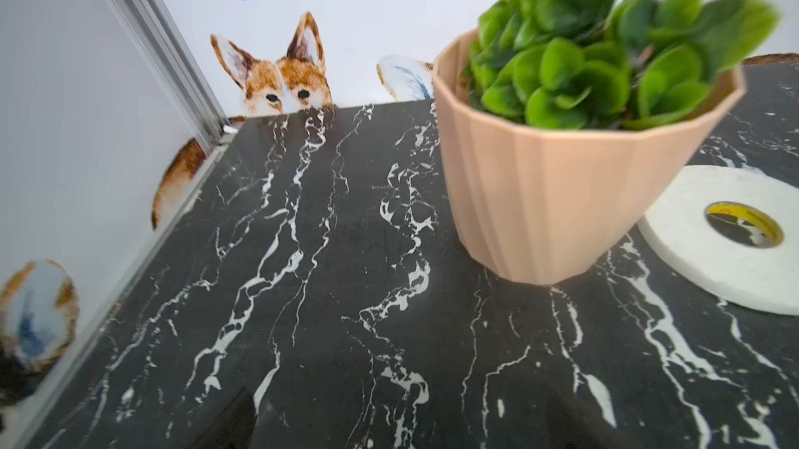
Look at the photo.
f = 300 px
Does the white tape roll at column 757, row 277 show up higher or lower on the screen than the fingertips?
Higher

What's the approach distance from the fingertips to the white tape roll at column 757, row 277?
9.1cm

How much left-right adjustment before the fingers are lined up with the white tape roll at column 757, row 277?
Right: 21.9cm

